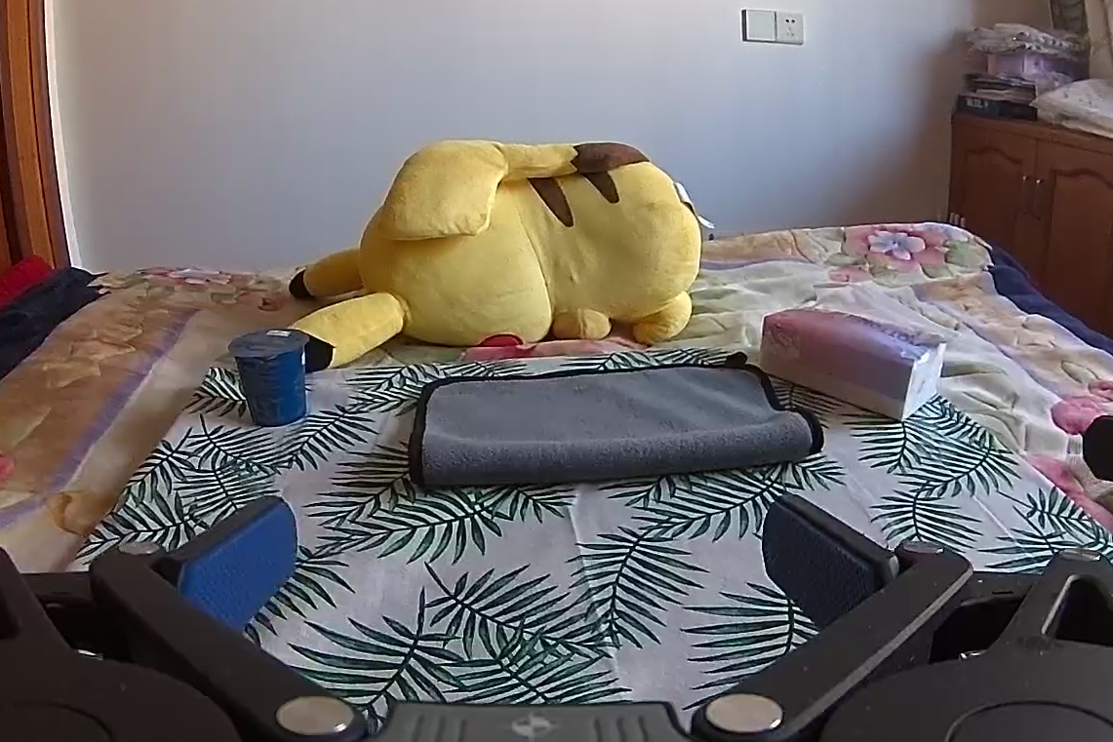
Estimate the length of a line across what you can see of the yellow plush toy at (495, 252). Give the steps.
Actual size ≈ 21.6 cm
Endpoints: (487, 141), (501, 335)
Size in pixels = √((501 − 487)² + (335 − 141)²) = 195 px
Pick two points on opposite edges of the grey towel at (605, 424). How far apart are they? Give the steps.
Actual size ≈ 28.4 cm
Endpoints: (413, 436), (806, 413)
Size in pixels = √((806 − 413)² + (436 − 413)²) = 394 px
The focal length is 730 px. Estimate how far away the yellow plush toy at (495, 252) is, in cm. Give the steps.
Depth = focal length × actual size / size in pixels = 730 × 21.6 / 195 = 80.9 cm
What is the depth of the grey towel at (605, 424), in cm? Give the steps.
Depth = focal length × actual size / size in pixels = 730 × 28.4 / 394 = 52.6 cm
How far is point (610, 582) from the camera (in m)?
0.388
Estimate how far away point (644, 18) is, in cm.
167.8
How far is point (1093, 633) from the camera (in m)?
0.069
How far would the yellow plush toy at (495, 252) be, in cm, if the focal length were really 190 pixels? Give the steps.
Depth = focal length × actual size / size in pixels = 190 × 21.6 / 195 = 21.0 cm
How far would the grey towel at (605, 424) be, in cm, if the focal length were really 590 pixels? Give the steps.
Depth = focal length × actual size / size in pixels = 590 × 28.4 / 394 = 42.5 cm
